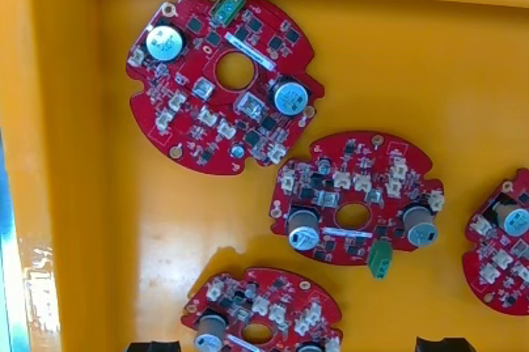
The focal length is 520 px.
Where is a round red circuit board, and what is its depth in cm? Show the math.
Pixel: (385, 177)
Edges: (278, 177), (431, 218)
Size in the image = sqrt((431 - 278)^2 + (218 - 177)^2) = 158 px
Real size: about 8.4 cm
Distance from the camera = focal length * real size / size in the image = 520 * 8.4 / 158 = 27.6 cm
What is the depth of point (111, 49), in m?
0.252
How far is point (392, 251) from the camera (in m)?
0.288
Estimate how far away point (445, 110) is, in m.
0.275
